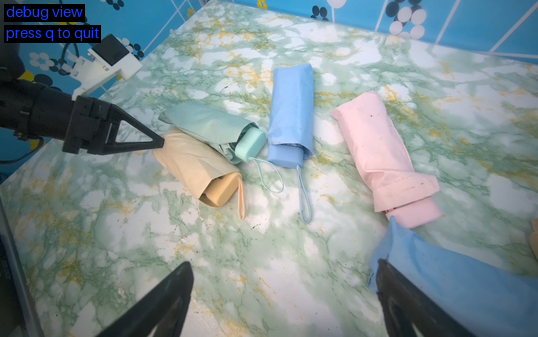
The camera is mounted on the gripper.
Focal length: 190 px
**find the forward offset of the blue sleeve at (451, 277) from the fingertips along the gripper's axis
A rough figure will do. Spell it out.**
Five centimetres

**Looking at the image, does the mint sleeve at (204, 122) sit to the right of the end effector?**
No

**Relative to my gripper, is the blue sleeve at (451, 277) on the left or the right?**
Right

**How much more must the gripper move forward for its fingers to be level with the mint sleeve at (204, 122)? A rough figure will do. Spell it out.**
Twenty-three centimetres

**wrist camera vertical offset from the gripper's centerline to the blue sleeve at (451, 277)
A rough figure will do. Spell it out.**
Seven centimetres down

